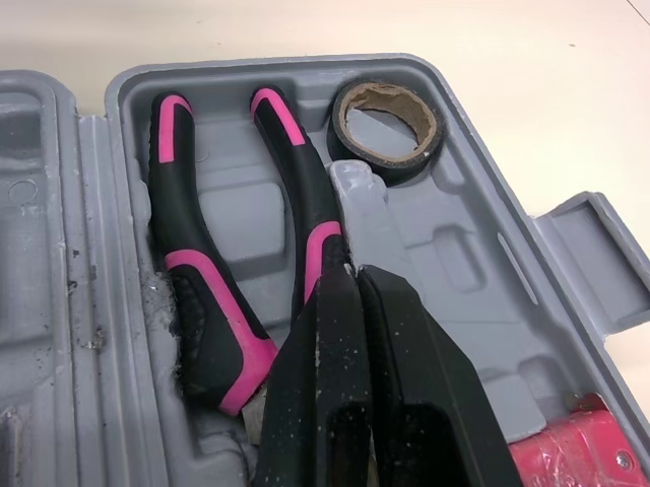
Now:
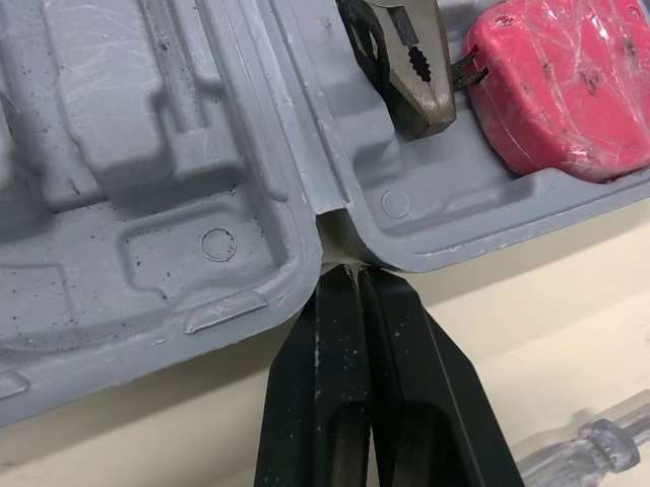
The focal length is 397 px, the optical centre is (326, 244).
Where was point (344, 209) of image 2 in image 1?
out of view
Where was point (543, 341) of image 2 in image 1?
out of view
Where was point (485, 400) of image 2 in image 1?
on the gripper
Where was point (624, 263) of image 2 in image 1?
out of view
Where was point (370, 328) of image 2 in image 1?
on the gripper
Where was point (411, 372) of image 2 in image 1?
on the gripper
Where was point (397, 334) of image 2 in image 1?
on the gripper
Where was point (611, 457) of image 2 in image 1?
out of view
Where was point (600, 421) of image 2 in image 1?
out of view
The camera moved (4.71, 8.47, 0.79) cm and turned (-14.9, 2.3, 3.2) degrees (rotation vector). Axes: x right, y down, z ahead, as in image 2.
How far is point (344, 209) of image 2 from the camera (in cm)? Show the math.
Same point in image 1: out of view, so can't triangulate
Estimated depth ≈ 8.4 cm
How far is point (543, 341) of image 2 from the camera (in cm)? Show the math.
Same point in image 1: out of view, so can't triangulate
Estimated depth ≈ 11.7 cm
